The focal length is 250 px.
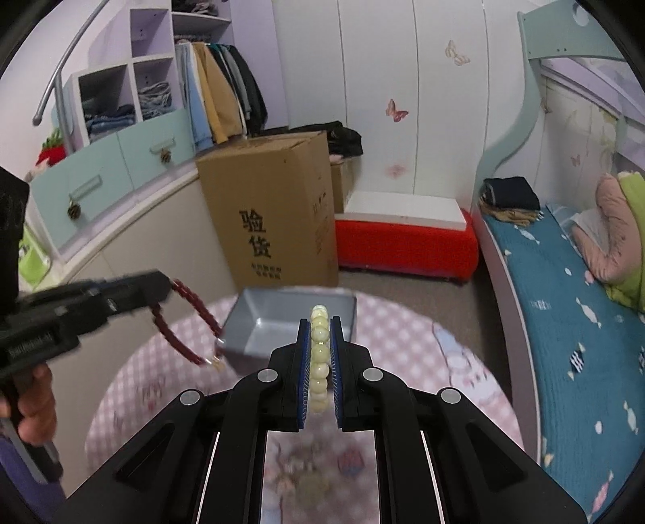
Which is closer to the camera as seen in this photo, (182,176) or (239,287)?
(182,176)

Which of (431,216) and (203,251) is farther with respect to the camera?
(431,216)

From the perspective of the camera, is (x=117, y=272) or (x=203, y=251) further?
(x=203, y=251)

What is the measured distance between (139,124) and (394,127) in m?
1.231

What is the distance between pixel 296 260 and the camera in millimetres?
997

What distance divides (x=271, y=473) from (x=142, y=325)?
758 mm

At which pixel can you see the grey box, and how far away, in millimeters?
(278, 323), 342 millimeters

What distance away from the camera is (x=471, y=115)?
964 mm

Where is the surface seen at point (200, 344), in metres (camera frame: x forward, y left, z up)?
(0.325, 0.173, -0.112)

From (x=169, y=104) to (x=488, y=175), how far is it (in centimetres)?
167.4

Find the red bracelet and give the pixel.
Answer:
(177, 343)

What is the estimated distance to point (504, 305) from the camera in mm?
767

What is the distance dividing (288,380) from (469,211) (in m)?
1.616

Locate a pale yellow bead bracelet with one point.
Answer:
(319, 363)

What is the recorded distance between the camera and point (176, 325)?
0.355 m

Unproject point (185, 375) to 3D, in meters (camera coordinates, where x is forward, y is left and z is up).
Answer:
(0.283, 0.181, -0.146)

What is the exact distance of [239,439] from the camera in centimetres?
5.1

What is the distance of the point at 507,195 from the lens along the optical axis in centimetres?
94.6

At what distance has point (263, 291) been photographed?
1.004ft

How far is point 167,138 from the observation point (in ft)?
2.530
